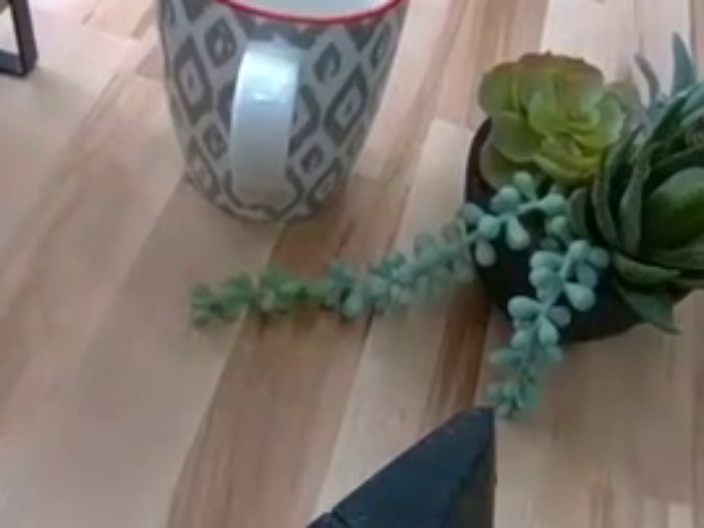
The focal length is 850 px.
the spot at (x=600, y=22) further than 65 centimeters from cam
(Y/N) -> N
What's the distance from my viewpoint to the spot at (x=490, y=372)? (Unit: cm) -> ~32 centimeters
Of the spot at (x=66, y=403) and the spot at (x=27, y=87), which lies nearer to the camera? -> the spot at (x=66, y=403)
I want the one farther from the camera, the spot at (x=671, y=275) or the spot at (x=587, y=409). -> the spot at (x=587, y=409)
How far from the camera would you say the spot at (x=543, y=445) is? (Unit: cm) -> ~30 centimeters
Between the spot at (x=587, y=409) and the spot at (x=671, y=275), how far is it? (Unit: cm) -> ~8 centimeters
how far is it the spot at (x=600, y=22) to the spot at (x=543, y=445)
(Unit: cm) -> ~28 centimeters
